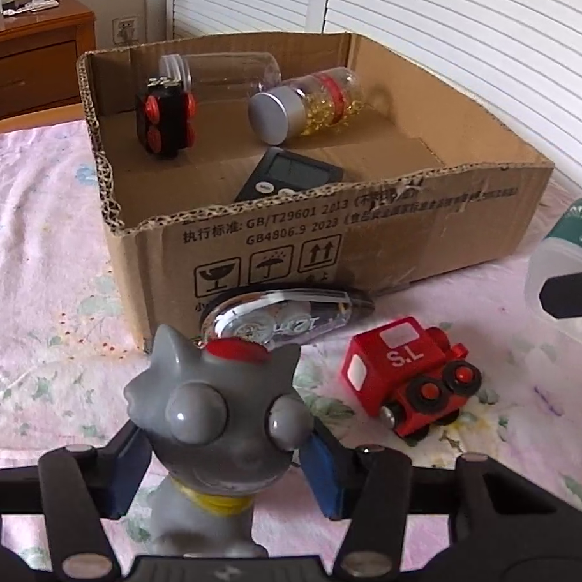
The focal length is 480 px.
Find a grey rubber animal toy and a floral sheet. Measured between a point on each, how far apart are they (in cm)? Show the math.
Grey rubber animal toy: pixel (223, 416), depth ≈ 12.3 cm
Floral sheet: pixel (0, 347), depth ≈ 21.9 cm
Offset across the image ≈ 11.3 cm
Depth offset = 21.9 - 12.3 = 9.6 cm
Distance = √(offset across the image² + depth offset²) = √(11.3² + 9.6²) = 14.8 cm
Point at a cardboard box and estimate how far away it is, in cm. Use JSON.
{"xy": [443, 189], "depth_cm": 20.4}
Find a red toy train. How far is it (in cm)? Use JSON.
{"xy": [404, 370], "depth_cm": 18.9}
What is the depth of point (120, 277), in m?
0.188
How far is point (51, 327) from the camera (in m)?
0.232
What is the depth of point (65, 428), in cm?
19.7
